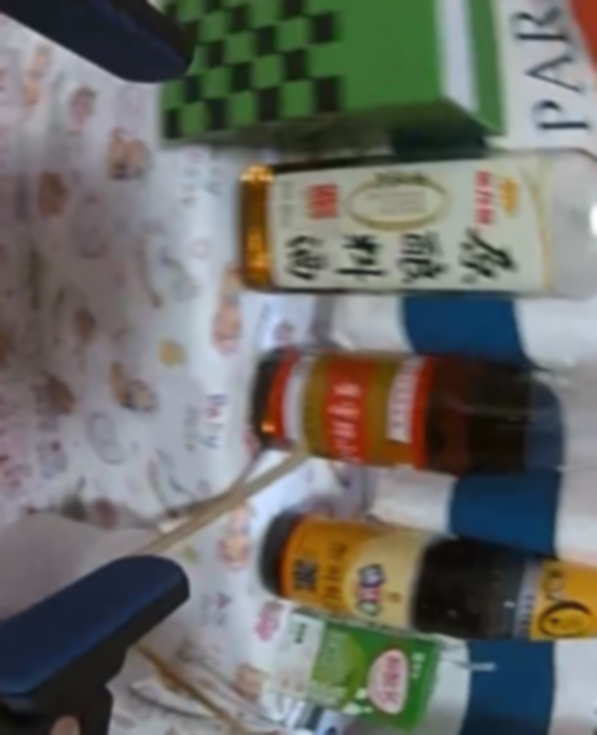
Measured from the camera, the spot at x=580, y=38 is 9.9 in away.
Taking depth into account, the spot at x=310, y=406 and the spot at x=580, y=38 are 10.3 in apart.
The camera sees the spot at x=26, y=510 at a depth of 13.5 in.
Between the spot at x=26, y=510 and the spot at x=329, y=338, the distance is 9.2 in.
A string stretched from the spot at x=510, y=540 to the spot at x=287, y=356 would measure 6.4 in.
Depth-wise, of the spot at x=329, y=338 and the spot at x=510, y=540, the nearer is the spot at x=510, y=540.
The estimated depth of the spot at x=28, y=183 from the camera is 12.5 in.
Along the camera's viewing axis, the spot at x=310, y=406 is 11.7 in out.
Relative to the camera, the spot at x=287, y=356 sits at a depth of 12.6 in.
